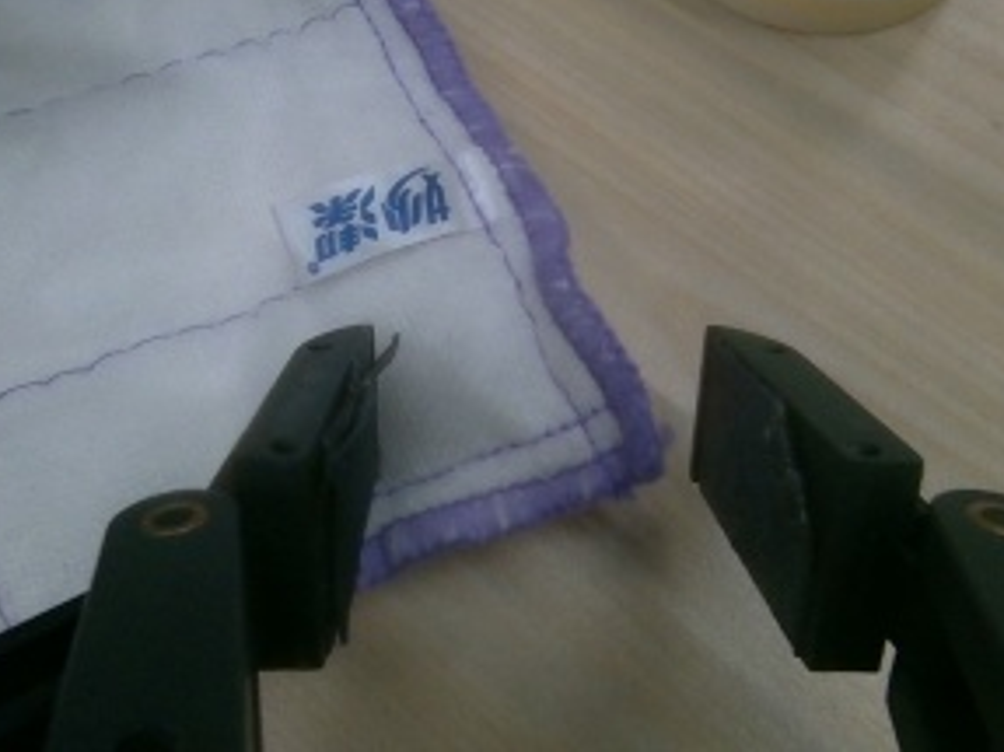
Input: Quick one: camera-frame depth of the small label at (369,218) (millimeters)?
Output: The depth is 113 millimeters.
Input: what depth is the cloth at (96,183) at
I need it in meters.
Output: I'd estimate 0.134 meters.
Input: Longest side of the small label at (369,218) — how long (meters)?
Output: Probably 0.030 meters.
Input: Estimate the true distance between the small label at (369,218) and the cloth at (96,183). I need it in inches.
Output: My estimate is 2.2 inches.
